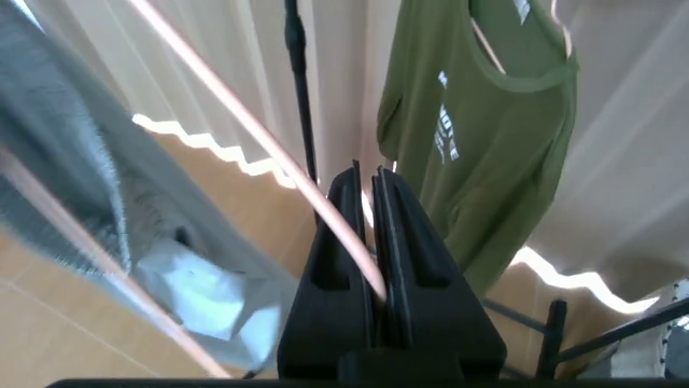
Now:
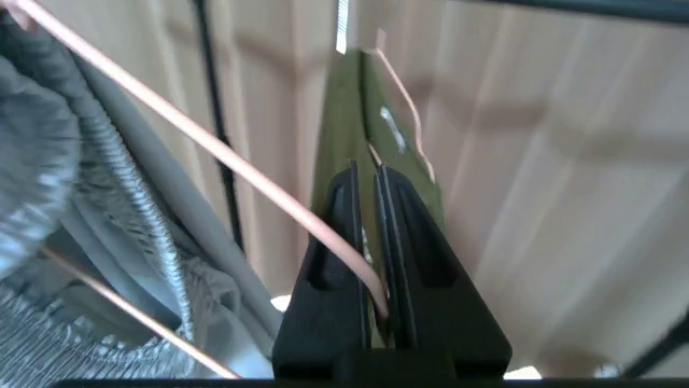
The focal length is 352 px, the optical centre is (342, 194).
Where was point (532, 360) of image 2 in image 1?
[596, 266]
